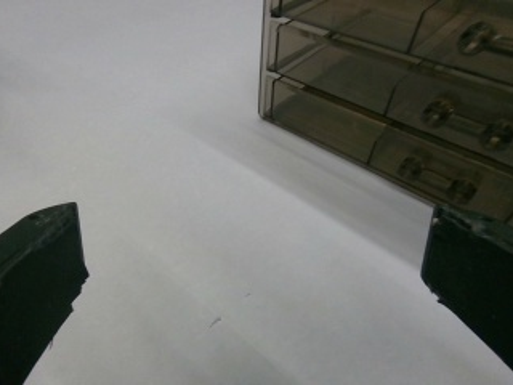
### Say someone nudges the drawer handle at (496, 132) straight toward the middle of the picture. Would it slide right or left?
left

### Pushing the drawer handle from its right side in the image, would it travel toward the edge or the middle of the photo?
the middle

